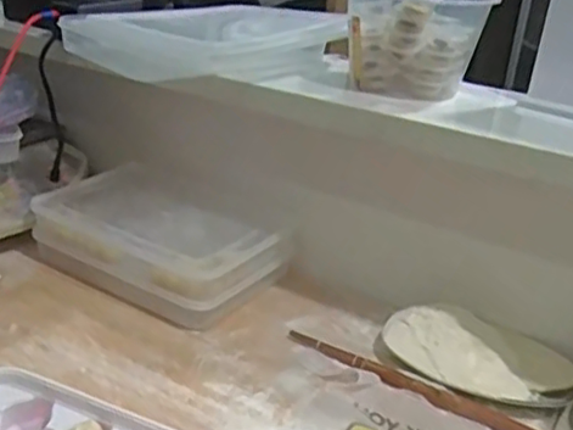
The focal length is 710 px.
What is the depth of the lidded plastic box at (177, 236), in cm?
93.8
